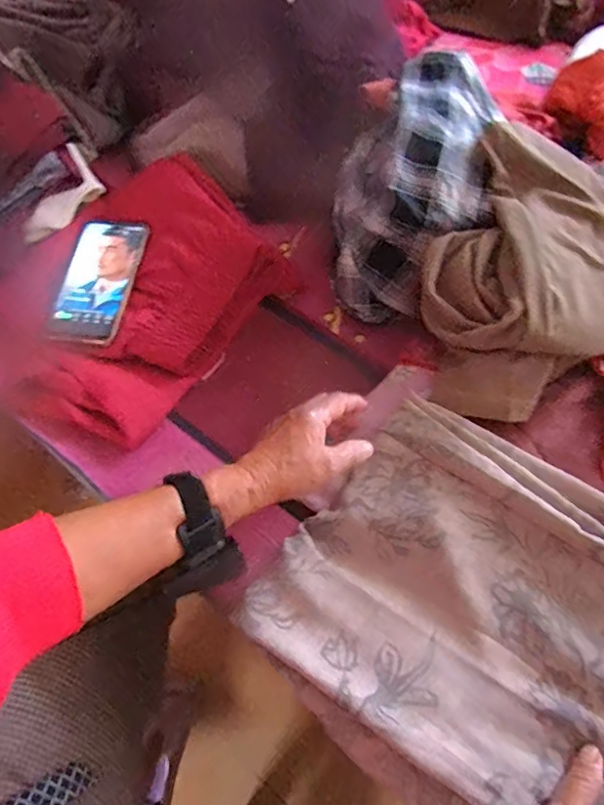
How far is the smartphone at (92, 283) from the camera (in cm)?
60.0
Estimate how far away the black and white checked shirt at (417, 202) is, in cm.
60.2
